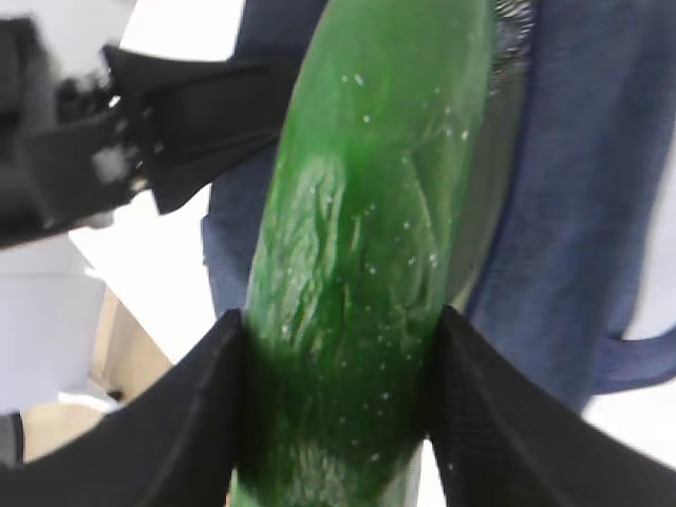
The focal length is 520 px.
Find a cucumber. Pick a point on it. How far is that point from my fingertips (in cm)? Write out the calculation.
Where the fingertips would meet: pixel (335, 342), depth ≈ 12.1 cm
Cucumber: pixel (349, 282), depth ≈ 9.2 cm
Ahead = object depth - fingertip depth = 9.2 - 12.1 = -2.9 cm
Right of the fingertips ≈ 0.3 cm
Down from the fingertips ≈ -1.7 cm
Straight-line distance = √(ahead² + right² + down²) = √((-2.9)² + 0.3² + (-1.7)²) = 3.4 cm
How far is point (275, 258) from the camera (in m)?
0.10
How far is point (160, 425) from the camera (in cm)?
7.5
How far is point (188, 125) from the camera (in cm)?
18.2
